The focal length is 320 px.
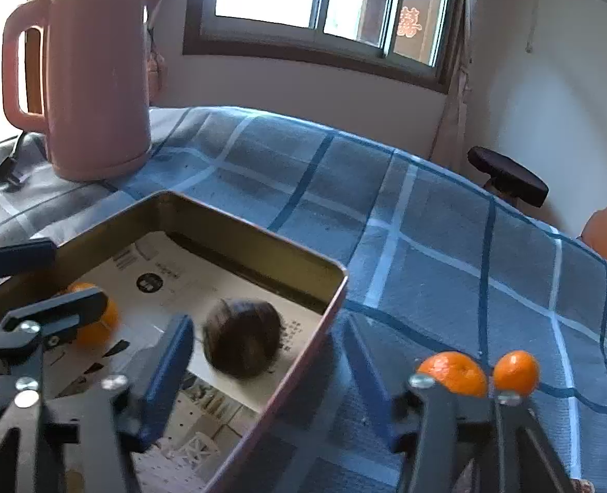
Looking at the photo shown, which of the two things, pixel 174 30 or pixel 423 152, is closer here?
pixel 174 30

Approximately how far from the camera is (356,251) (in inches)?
10.81

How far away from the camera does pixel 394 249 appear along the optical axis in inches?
10.90

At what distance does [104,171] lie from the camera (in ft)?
0.979

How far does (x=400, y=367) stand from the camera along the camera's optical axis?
79mm

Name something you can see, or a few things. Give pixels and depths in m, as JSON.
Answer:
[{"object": "dark brown fruit", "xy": [242, 338], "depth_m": 0.158}]

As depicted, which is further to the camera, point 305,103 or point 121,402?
point 305,103

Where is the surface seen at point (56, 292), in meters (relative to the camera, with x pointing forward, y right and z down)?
(0.154, -0.154, 0.031)

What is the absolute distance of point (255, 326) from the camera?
0.162 meters

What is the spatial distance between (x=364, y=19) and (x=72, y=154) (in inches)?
66.21

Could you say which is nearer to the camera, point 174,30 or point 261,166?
point 261,166

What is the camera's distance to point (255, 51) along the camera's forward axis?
41.24 inches

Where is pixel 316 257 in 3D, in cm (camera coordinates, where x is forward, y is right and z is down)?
(18.9, 0.8, 0.7)

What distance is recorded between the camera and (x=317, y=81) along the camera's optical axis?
130.6cm

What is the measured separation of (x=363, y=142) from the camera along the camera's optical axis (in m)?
0.358

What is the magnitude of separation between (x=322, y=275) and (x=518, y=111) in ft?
8.329

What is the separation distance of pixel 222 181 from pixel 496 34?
8.563 ft

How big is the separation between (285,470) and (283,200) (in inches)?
9.66
